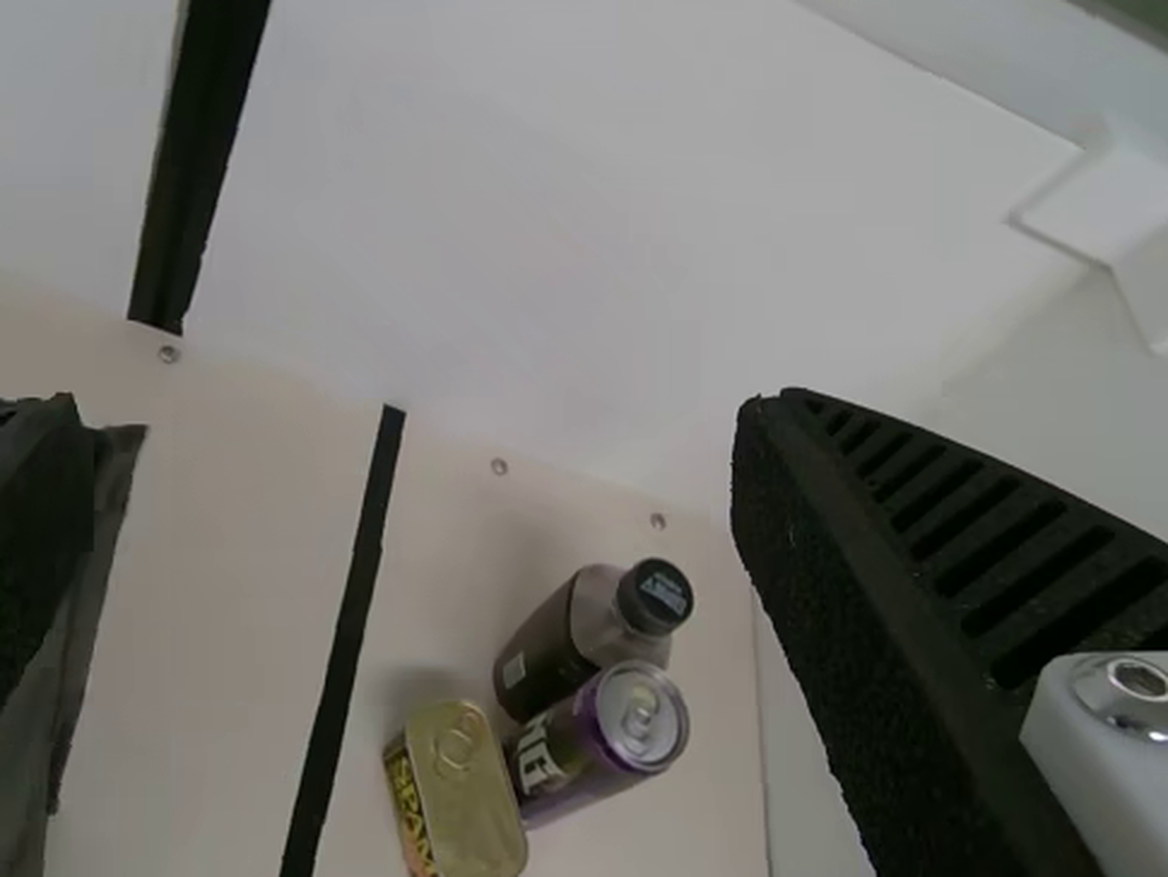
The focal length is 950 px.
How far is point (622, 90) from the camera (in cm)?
49.2
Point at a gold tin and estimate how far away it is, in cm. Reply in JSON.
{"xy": [456, 803], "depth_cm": 52.2}
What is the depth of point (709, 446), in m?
0.720
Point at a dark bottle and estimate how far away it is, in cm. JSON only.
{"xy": [610, 613], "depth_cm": 52.7}
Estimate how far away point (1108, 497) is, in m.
0.495
